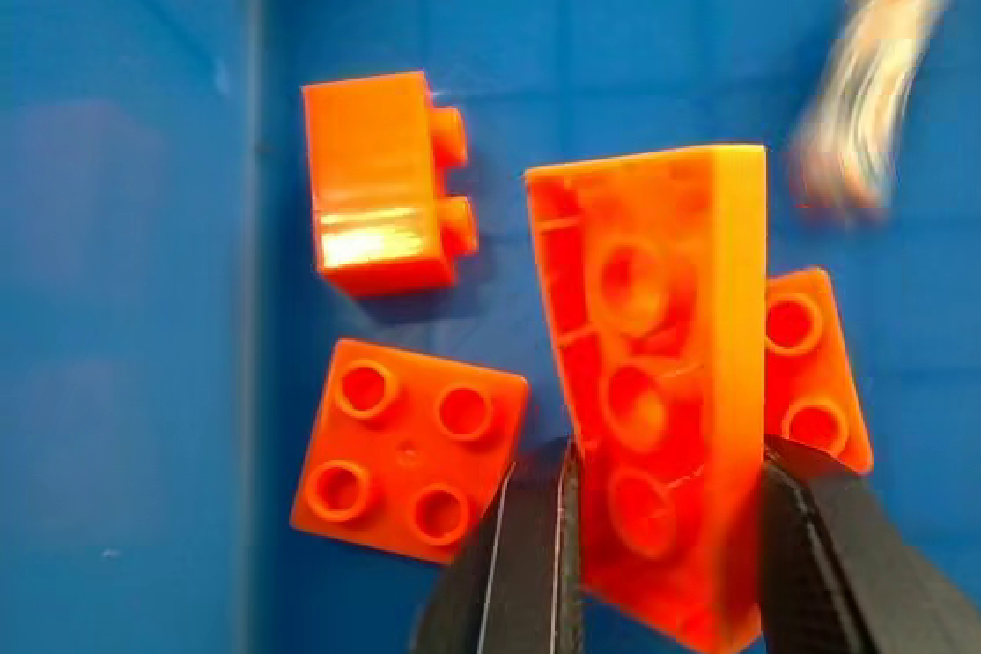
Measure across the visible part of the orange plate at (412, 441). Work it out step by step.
Physical size ≈ 3.0 cm
Endpoints: (387, 549), (432, 358)
Size in the image = √((432 − 387)² + (549 − 358)²) = 196 px
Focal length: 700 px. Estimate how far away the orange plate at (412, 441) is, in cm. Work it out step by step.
Distance from the camera = focal length × physical size ÷ size in the image = 700 × 3.0 ÷ 196 = 10.7 cm
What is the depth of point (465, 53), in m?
0.13
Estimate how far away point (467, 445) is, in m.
0.11
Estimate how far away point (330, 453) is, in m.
0.11
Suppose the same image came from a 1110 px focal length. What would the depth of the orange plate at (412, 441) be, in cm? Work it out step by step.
Distance from the camera = focal length × physical size ÷ size in the image = 1110 × 3.0 ÷ 196 = 17.0 cm
